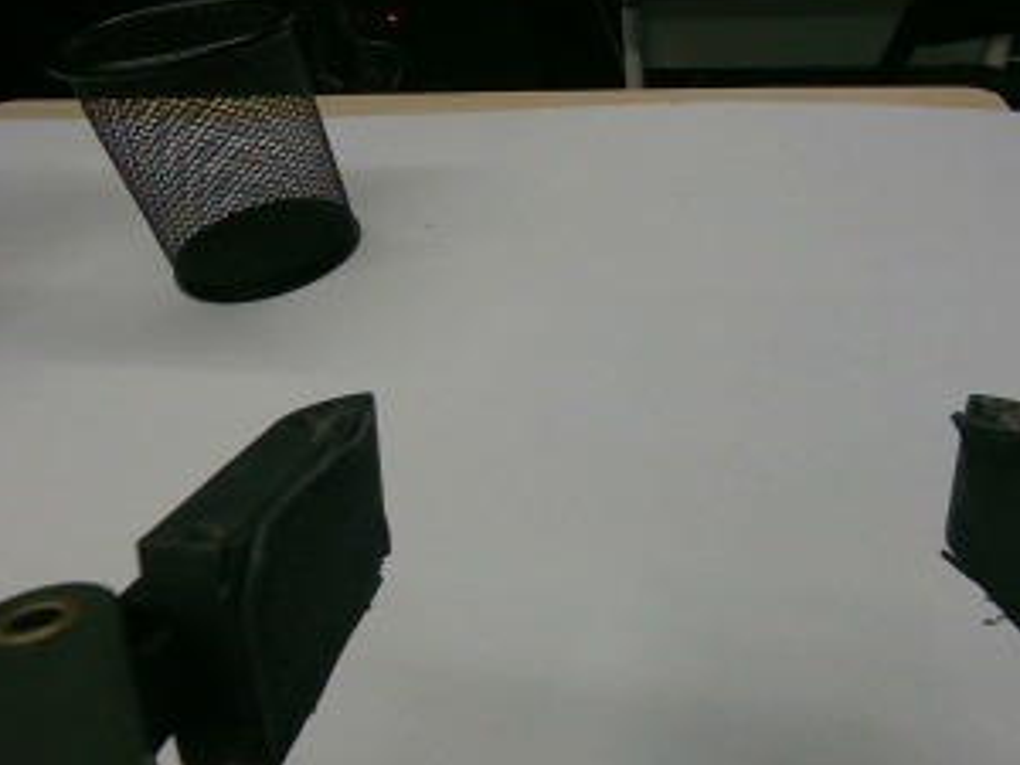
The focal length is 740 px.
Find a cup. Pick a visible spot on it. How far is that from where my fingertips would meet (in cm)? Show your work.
Where the fingertips would meet: at (659, 429), depth ≈ 11.2 cm
Cup: at (212, 141), depth ≈ 27.0 cm
Forward = object depth − fingertip depth = 27.0 − 11.2 = 15.8 cm
Right of the fingertips ≈ -15.1 cm
Down from the fingertips ≈ -9.7 cm
Straight-line distance = √(forward² + right² + down²) = √(15.8² + (-15.1)² + (-9.7)²) = 23.9 cm
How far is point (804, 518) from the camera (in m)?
0.201
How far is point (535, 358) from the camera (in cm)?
26.4
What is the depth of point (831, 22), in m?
1.483
